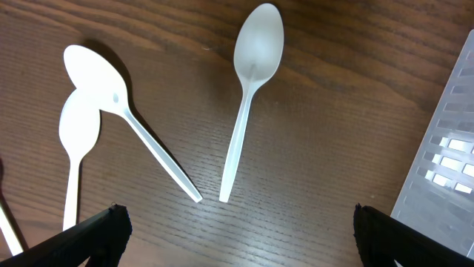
> If the image were rotated by four quarter turns, would the white spoon at (79, 121) sit on the right or left?
Left
> Is the white perforated plastic tray at (433, 208) closer to the right or left edge of the photo?
Right
> To grab the white spoon at (79, 121), should the gripper head right or left in the camera's view?
Left
